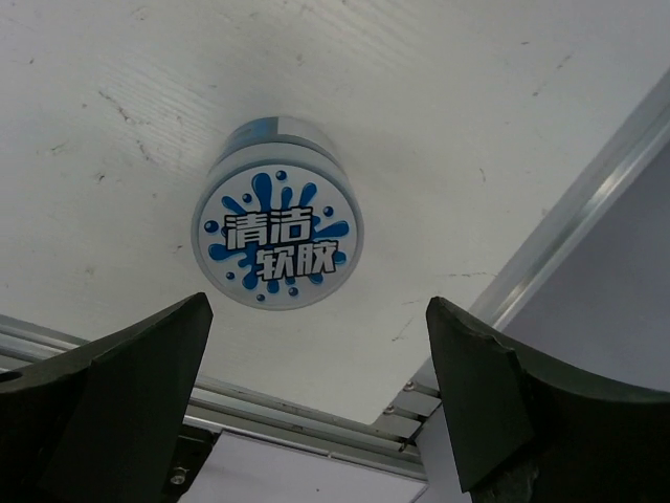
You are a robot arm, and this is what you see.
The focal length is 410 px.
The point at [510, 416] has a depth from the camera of 0.08 meters.
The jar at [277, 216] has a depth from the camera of 0.15 meters.
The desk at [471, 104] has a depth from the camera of 0.20 meters.
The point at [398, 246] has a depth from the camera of 0.24 meters.
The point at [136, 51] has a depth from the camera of 0.18 meters.
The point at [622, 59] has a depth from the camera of 0.20 meters.
